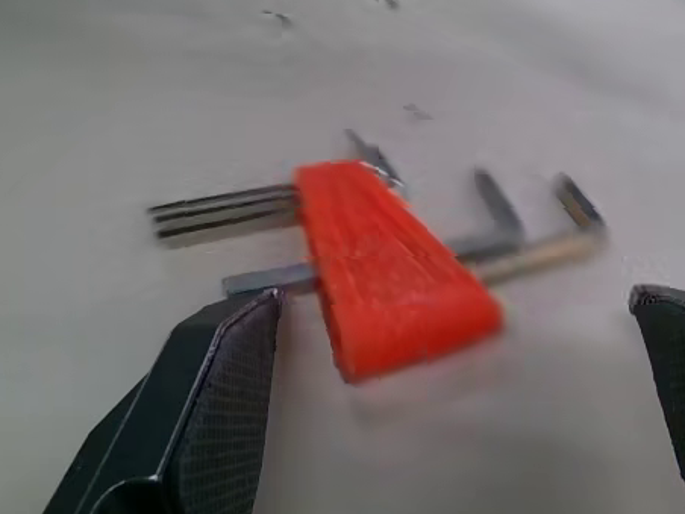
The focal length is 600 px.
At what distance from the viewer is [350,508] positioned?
88 millimetres

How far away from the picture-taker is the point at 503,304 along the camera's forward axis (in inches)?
4.36

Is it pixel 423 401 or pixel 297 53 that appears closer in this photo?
pixel 423 401

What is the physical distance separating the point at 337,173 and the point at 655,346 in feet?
0.22

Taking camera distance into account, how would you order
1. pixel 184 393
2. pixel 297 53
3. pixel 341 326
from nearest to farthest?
pixel 184 393 < pixel 341 326 < pixel 297 53

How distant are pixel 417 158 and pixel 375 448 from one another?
6.6 centimetres

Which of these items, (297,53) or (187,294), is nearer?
(187,294)

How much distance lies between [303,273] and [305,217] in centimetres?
1.1

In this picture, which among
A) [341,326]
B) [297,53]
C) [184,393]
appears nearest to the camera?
[184,393]

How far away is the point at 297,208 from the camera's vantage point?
120 millimetres

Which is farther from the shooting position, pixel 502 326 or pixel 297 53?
pixel 297 53

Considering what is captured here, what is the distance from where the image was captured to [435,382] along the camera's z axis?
0.10 m

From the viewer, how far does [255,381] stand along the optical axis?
0.08 meters

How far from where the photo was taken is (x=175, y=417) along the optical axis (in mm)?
63

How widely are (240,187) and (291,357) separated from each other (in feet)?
0.12

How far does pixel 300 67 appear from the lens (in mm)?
149

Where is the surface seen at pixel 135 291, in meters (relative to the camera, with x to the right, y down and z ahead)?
(-0.036, 0.006, 0.107)

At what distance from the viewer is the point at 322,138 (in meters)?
0.13

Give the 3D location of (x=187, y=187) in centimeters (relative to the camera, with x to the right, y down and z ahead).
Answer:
(-3.1, -1.4, 12.1)

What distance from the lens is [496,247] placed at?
11.9 centimetres

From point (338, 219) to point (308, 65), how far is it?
2.23 inches

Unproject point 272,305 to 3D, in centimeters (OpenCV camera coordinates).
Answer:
(-1.1, 0.8, 9.9)

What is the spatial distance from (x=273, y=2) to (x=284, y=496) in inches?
5.27
